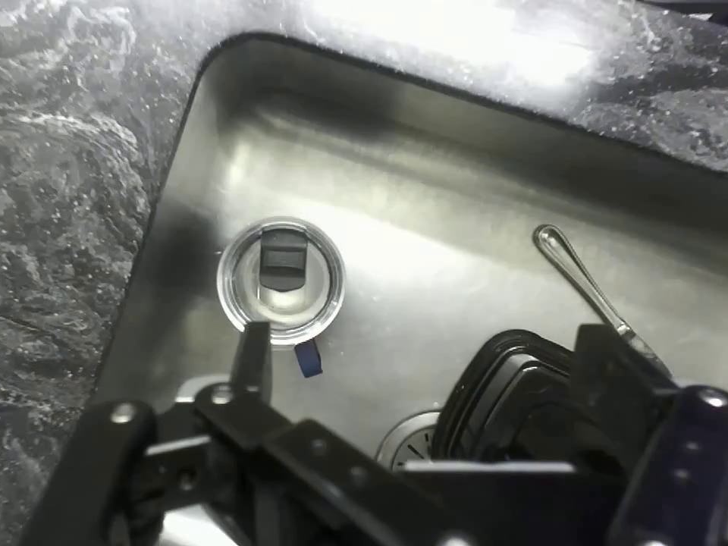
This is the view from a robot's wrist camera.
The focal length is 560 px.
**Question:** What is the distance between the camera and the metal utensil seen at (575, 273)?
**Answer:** approximately 0.490 m

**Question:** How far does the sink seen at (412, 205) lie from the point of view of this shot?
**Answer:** approximately 0.487 m

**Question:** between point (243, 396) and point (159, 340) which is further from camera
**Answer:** point (159, 340)

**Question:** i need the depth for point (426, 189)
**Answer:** approximately 0.487 m

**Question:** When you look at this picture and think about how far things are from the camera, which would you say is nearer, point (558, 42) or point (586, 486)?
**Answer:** point (586, 486)

